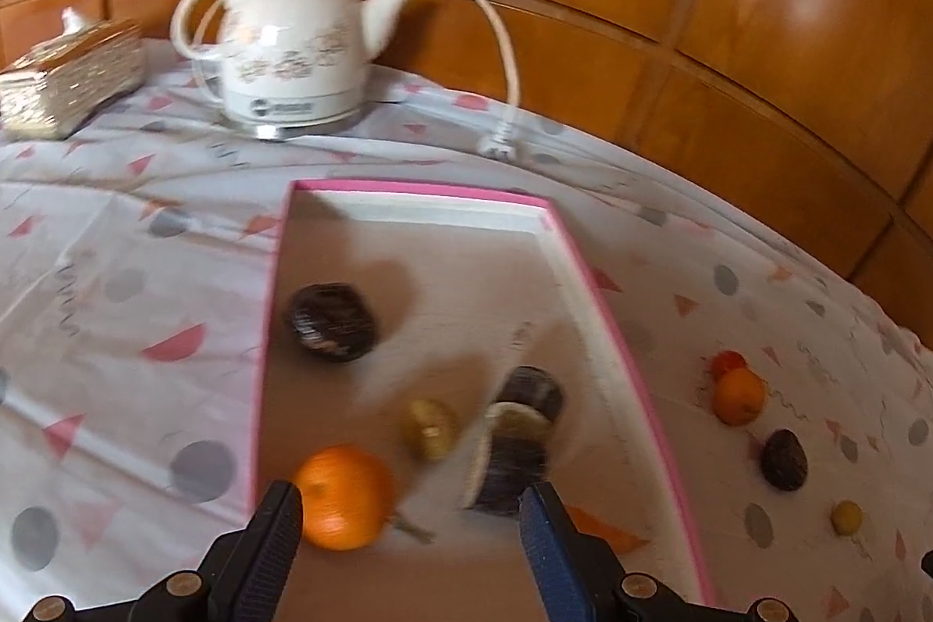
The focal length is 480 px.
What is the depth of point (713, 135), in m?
0.410
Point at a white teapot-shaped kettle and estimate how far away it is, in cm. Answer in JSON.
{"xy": [297, 42], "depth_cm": 33.3}
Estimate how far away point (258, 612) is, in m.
0.078
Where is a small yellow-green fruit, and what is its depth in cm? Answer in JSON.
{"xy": [429, 430], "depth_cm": 20.4}
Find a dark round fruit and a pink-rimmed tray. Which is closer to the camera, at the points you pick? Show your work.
Dark round fruit: at (332, 322), depth ≈ 22.5 cm
Pink-rimmed tray: at (600, 305), depth ≈ 26.7 cm
Comparison: 22.5 < 26.7
Answer: dark round fruit
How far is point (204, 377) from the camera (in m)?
0.230
